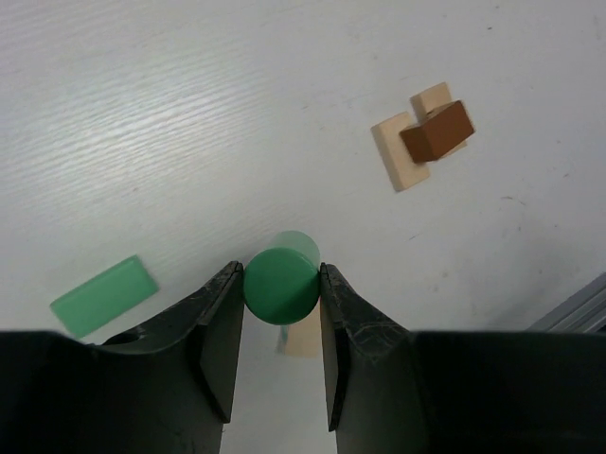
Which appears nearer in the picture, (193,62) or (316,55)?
(193,62)

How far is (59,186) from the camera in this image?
0.247 meters

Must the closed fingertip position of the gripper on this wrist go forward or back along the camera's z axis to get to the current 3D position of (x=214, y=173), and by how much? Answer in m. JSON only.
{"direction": "forward", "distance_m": 0.129}

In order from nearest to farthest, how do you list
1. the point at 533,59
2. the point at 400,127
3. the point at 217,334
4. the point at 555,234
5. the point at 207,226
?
the point at 217,334 < the point at 207,226 < the point at 400,127 < the point at 533,59 < the point at 555,234

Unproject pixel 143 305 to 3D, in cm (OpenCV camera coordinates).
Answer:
(-11.2, 5.5, 27.1)

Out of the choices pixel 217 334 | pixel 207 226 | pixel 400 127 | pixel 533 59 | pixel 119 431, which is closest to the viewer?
pixel 119 431

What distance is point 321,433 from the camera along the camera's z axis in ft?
1.073

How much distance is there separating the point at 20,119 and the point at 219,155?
0.420 ft

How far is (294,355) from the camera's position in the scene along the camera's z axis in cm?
30.2

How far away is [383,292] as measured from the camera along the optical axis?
33.4 centimetres

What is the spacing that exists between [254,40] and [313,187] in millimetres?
121

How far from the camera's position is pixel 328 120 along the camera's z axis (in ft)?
0.995

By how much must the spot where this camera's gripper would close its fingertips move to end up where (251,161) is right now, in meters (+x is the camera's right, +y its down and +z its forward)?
(-0.029, -0.070, 0.137)

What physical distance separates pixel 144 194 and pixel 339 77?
0.589 feet

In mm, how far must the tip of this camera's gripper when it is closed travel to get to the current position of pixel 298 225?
155

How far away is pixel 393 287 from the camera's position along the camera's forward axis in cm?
33.7

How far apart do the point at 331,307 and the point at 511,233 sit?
34.5 centimetres

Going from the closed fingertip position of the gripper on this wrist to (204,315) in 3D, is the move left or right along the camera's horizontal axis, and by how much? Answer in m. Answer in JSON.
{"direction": "left", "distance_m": 0.017}

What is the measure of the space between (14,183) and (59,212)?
0.102 feet

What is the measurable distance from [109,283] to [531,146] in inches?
15.92

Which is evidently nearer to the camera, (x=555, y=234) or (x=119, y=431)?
(x=119, y=431)

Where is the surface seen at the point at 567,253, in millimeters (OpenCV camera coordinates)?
(297, 25, 402)

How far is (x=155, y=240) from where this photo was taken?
27.0cm

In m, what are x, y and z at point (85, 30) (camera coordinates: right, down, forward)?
(-0.140, -0.133, 0.244)

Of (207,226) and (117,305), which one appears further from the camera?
(207,226)

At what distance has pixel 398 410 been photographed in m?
0.049

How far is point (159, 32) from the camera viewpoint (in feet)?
0.846
